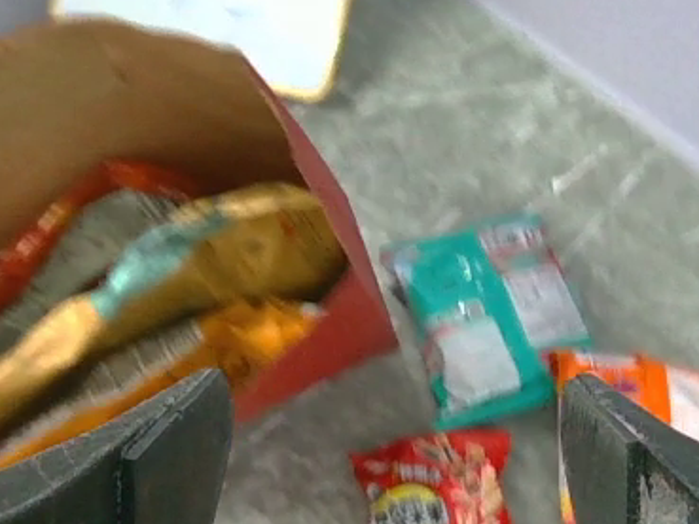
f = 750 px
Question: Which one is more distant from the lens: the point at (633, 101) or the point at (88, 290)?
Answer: The point at (633, 101).

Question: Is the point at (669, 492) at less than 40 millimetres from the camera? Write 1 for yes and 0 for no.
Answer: 0

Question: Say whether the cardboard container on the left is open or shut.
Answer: The cardboard container is open.

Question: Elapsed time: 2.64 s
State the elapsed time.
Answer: The elapsed time is 2.64 s.

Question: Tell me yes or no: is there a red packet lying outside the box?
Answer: Yes, a red packet is lying outside the box.

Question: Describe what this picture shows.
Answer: A blurry view from above a grey surface shows an open cardboard box holding shiny snack-like packets on the left, with teal, red and orange-and-white packets lying outside it and dark gripper fingers at the bottom corners.

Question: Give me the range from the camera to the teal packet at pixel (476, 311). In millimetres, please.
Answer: 541 millimetres.

